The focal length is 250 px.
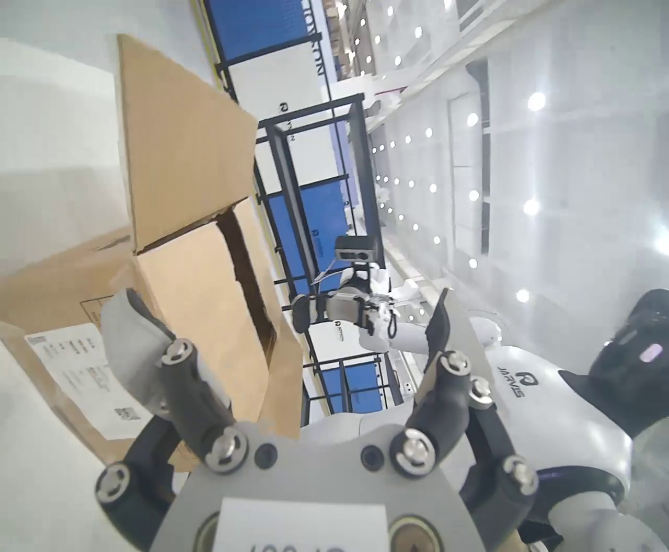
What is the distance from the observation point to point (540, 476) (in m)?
0.334

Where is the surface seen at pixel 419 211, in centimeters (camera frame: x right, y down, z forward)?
(278.7, -192.9, 694.8)

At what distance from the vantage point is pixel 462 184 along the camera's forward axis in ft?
17.637

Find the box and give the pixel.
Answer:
[198, 261]

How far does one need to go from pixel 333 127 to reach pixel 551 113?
11.379 feet

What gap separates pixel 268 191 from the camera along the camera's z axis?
10.104 ft

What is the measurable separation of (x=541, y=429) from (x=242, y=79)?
343.4cm

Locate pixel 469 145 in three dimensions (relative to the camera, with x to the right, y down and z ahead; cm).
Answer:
(305.1, -275.5, 495.7)

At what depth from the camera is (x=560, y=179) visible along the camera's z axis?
3567 millimetres

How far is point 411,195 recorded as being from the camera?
6.982m

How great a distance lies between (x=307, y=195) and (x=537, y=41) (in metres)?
4.130

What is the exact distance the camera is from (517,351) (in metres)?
0.503

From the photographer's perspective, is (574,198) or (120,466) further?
(574,198)

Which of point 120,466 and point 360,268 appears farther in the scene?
point 360,268

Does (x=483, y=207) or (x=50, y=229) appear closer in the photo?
(x=50, y=229)

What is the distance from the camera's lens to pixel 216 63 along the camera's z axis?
95.83 inches

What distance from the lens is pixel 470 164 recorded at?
16.587 feet

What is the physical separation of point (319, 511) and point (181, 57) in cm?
271.3
